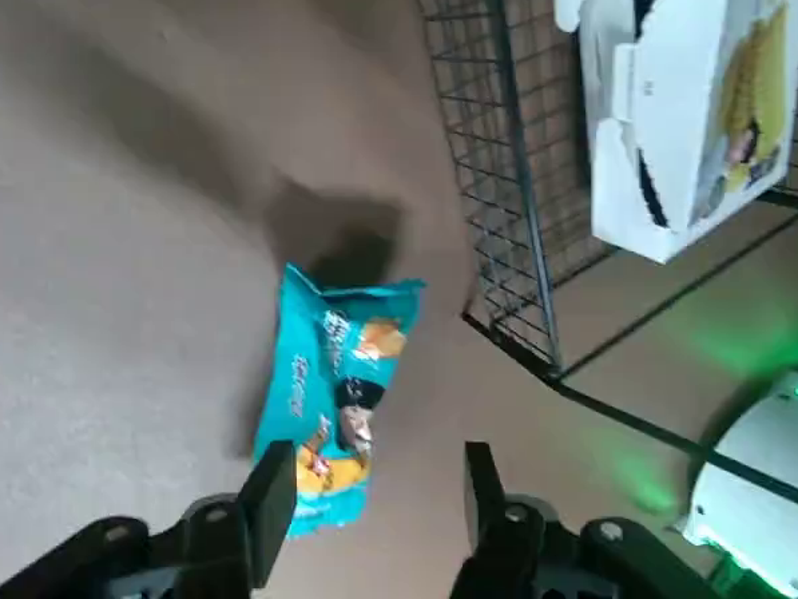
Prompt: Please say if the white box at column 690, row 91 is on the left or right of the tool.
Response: It's right for the white box at column 690, row 91.

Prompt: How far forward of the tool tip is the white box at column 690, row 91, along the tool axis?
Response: Approx. 1.4 inches.

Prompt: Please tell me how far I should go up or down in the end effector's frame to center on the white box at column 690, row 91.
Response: Should be 4.6 inches up.

